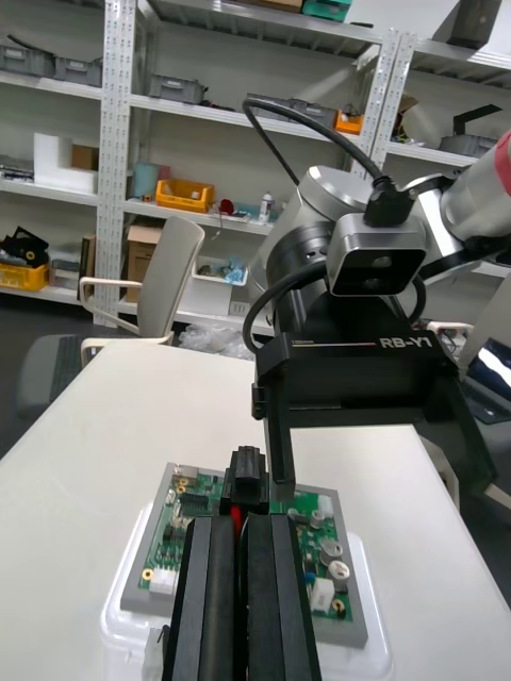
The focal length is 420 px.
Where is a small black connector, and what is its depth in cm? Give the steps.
Pixel: (385, 204)
Opposite edges: (369, 198), (410, 210)
Apparent size = √((410 - 369)² + (210 - 198)²) = 43 px
Physical size ≈ 2.0 cm
Depth = focal length · physical size / apparent size = 420 · 2.0 / 43 = 19.5 cm
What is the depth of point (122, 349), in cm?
102.4
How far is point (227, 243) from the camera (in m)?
2.926
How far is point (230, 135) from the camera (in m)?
2.799
